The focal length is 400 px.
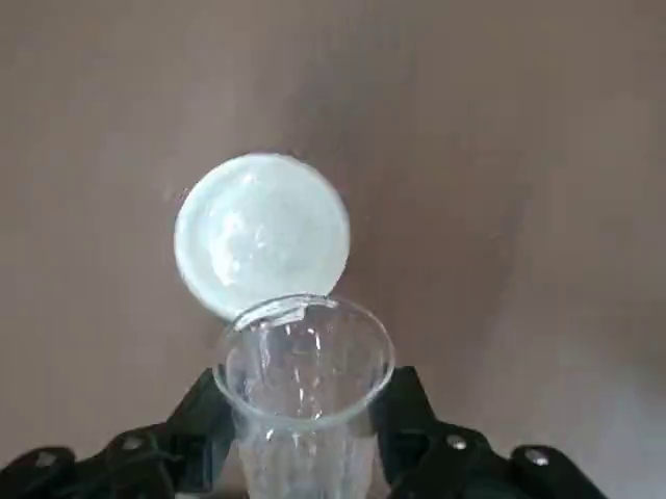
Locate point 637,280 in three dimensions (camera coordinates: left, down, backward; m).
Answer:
(-0.293, 0.026, -0.388)

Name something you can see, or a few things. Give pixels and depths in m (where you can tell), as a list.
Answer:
- clear cup (304, 352)
- bowl (263, 233): 0.307 m

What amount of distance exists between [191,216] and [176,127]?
0.077m

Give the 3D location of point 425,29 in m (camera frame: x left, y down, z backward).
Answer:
(-0.070, -0.178, -0.316)

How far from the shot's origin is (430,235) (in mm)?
345

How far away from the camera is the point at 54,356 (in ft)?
1.027

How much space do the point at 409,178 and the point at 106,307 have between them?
0.863 ft

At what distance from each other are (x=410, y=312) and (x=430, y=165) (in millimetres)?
127

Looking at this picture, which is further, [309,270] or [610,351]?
[610,351]

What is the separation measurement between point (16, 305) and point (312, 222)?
0.233 meters

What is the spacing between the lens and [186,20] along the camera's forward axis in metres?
0.288

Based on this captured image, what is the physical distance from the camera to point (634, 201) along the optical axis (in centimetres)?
37.3

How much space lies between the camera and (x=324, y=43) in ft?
1.004

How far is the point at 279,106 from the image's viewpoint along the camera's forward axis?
308 millimetres

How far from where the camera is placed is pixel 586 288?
380 mm

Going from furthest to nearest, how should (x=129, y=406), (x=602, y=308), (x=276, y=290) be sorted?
(x=602, y=308)
(x=129, y=406)
(x=276, y=290)

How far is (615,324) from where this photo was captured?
15.46 inches

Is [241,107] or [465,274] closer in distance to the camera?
[241,107]
